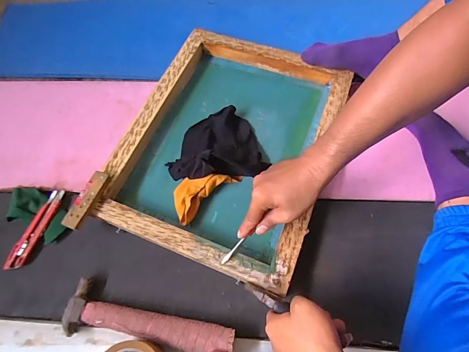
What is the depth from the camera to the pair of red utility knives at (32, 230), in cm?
54.0
